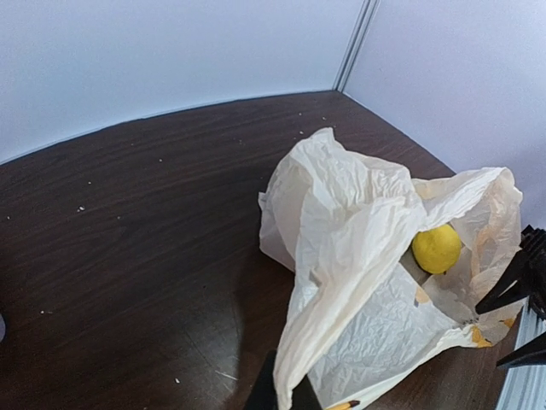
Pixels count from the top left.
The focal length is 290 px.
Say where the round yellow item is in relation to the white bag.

inside the bag

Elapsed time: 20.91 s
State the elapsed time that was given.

The elapsed time is 20.91 s.

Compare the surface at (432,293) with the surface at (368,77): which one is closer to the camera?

The surface at (432,293).

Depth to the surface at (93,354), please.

~199 mm.

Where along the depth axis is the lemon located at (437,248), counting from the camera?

~337 mm.

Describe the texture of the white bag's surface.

crinkled and wrinkled

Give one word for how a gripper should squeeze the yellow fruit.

gently

